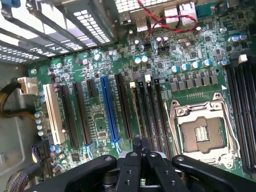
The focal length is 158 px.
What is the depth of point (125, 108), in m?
0.211
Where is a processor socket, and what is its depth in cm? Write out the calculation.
Position in the image: (200, 133)
Endpoints: (173, 138), (231, 129)
Apparent span = sqrt((231 - 173)^2 + (138 - 129)^2) = 59 px
Physical span: about 7.7 cm
Depth = focal length * physical span / apparent span = 158 * 7.7 / 59 = 20.6 cm
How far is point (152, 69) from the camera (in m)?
0.214
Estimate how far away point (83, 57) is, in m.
0.225
